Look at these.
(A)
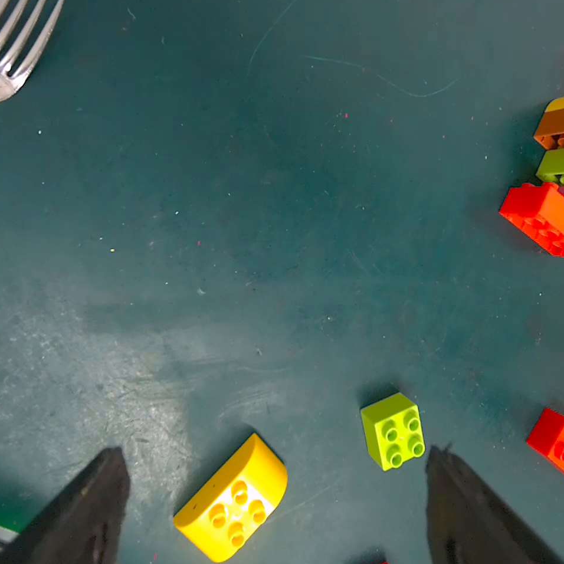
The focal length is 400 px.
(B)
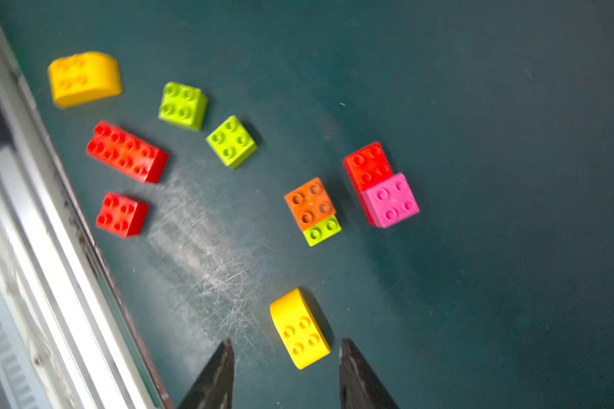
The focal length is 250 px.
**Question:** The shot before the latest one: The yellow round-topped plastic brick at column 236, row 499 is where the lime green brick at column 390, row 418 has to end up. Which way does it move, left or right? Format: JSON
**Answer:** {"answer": "left"}

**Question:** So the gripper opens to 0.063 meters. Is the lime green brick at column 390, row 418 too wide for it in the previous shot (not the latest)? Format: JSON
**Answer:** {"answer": false}

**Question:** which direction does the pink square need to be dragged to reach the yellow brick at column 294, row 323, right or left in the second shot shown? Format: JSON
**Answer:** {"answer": "left"}

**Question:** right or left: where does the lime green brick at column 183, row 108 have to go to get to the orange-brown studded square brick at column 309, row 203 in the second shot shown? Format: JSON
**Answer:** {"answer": "right"}

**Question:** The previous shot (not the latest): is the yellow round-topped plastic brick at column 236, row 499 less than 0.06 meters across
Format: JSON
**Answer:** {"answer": true}

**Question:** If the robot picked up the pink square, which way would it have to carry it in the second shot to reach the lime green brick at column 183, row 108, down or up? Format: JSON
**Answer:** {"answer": "up"}

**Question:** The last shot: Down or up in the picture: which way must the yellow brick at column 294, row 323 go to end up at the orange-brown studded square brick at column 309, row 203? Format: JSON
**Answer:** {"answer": "up"}

